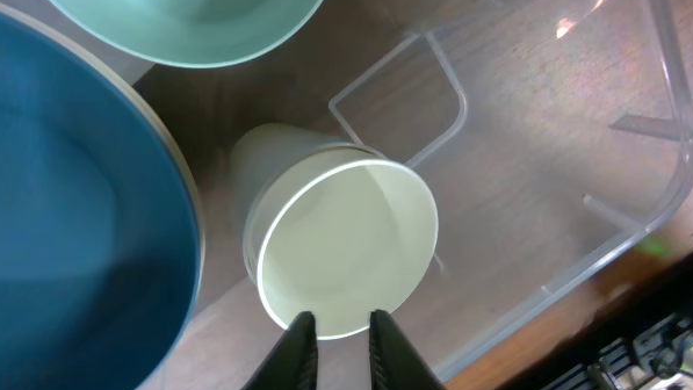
Between the spot at pixel (268, 85) and the spot at pixel (412, 254), how far is it?
A: 2.5 in
B: 5.2 in
Answer: B
What is the Euclidean distance between the spot at pixel (238, 93) and the spot at pixel (355, 385)?
A: 5.4 in
B: 19.8 in
C: 10.4 in
D: 37.9 in
Answer: C
Please estimate how far the spot at pixel (409, 325) lies from the spot at pixel (247, 349).
A: 8.2 in
B: 20.3 in
C: 5.2 in
D: 12.9 in
Answer: C
I want the one farther from the camera, the spot at pixel (355, 385) or the spot at pixel (268, 85).
A: the spot at pixel (268, 85)
B: the spot at pixel (355, 385)
Answer: B
Farther one, the spot at pixel (238, 93) or the spot at pixel (247, 349)?
A: the spot at pixel (247, 349)
B: the spot at pixel (238, 93)
Answer: A
Which one's nearer, the spot at pixel (409, 325) or the spot at pixel (412, 254)?
A: the spot at pixel (412, 254)
B: the spot at pixel (409, 325)
Answer: A
From this vantage point, how far off is the spot at pixel (482, 35)?
A: 6.0 in
B: 9.3 in
Answer: B
